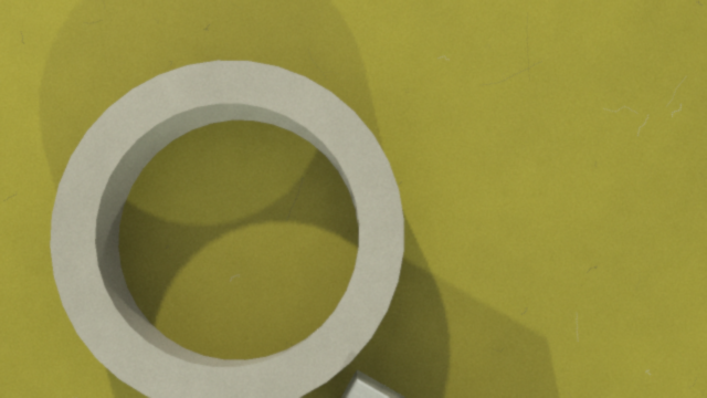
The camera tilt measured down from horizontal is 84 deg.
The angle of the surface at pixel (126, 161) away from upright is 1 deg.
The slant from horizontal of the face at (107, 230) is 90 deg.
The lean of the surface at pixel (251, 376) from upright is 90 deg.
